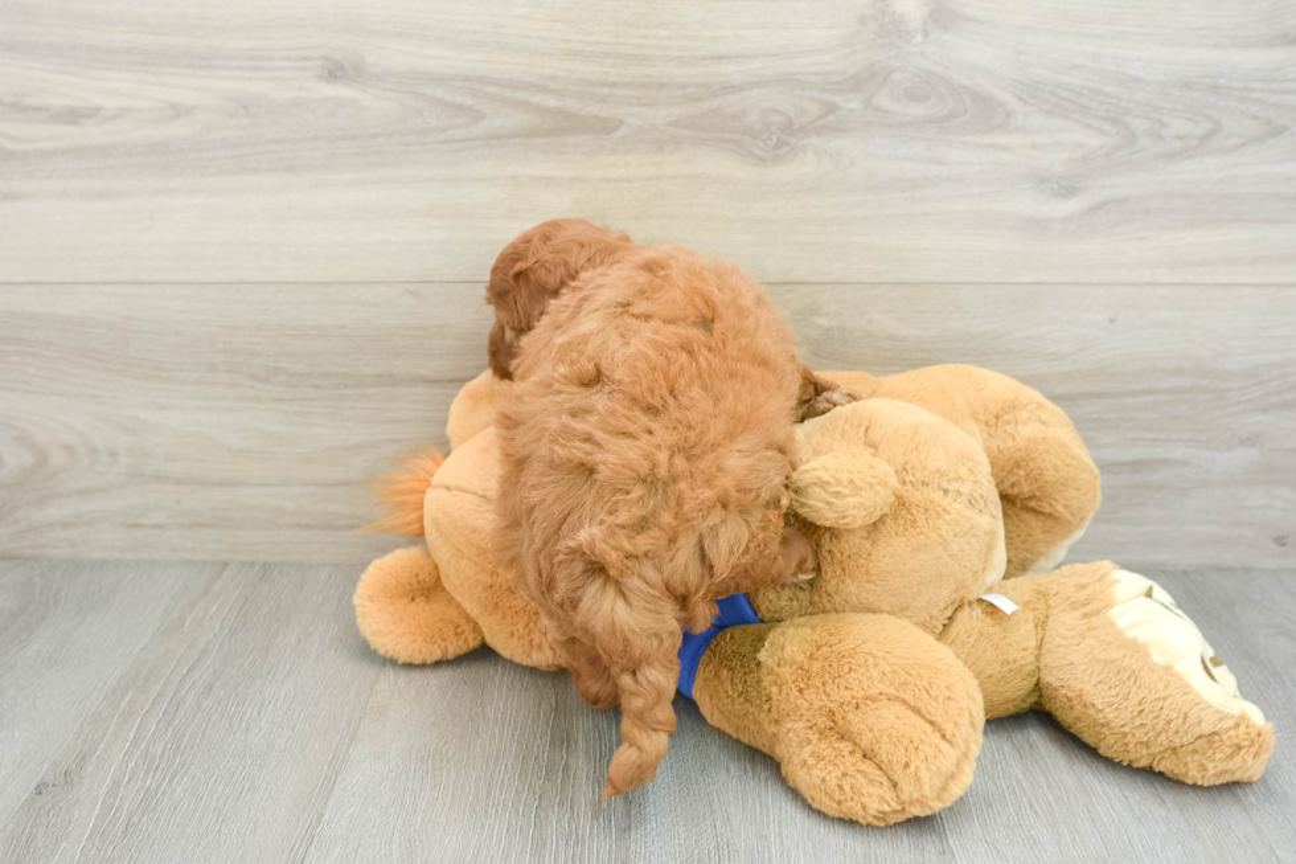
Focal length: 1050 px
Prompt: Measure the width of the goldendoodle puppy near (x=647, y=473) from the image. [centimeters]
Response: 14.6 cm

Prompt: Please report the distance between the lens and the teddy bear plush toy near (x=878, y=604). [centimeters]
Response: 63.8 cm

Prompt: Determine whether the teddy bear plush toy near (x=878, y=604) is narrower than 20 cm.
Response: no

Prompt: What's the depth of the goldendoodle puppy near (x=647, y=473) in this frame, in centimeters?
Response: 52.2 cm

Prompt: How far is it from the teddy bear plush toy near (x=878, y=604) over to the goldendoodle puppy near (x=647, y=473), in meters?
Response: 0.200 m

